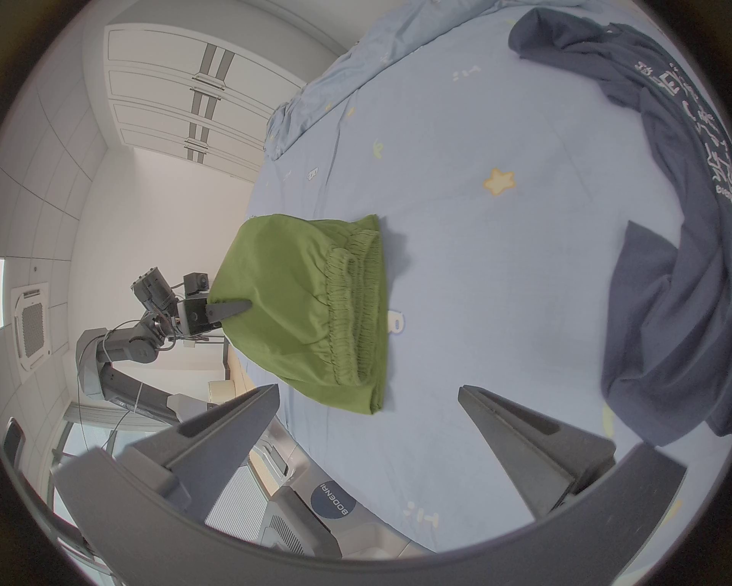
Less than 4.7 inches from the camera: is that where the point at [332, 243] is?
No.
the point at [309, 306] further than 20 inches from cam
No.
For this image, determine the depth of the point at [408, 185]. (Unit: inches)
It's roughly 9.6 inches from the lens.
